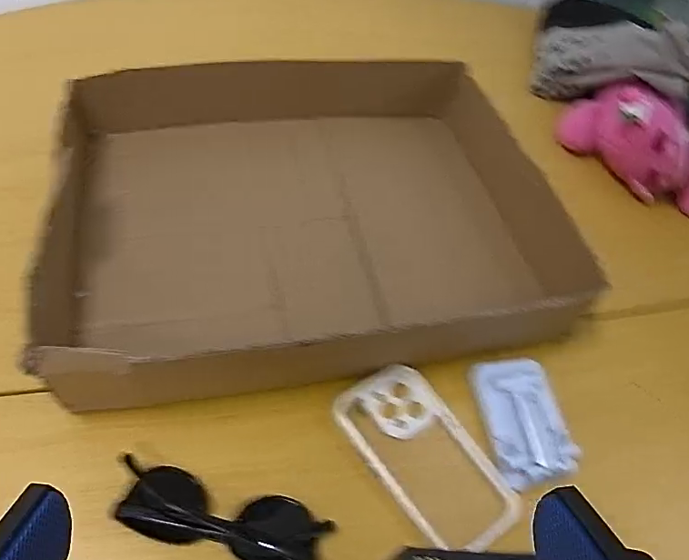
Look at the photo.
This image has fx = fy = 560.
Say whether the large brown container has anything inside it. The large brown container is empty.
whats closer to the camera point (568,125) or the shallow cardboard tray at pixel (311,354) The shallow cardboard tray at pixel (311,354).
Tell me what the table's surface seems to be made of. Wood
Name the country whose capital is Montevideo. Uruguay
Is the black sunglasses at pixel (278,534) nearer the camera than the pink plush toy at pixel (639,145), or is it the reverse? The black sunglasses.
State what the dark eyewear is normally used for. Shielding the eyes from sunlight
